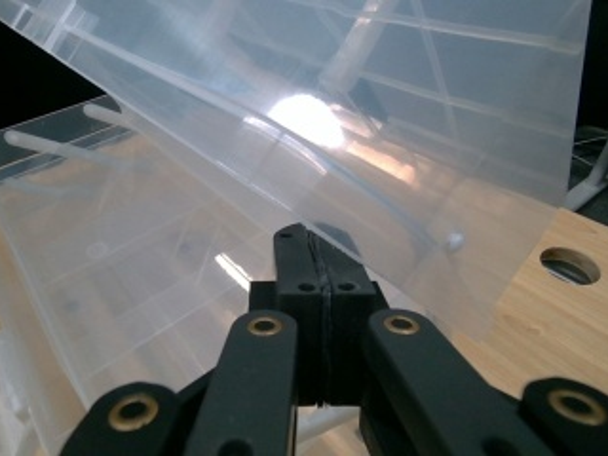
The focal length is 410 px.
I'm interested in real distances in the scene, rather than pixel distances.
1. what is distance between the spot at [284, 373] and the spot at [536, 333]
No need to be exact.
0.35 m
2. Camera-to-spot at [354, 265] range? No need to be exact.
0.09 m
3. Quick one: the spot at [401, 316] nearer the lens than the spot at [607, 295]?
Yep
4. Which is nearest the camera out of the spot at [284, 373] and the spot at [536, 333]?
The spot at [284, 373]
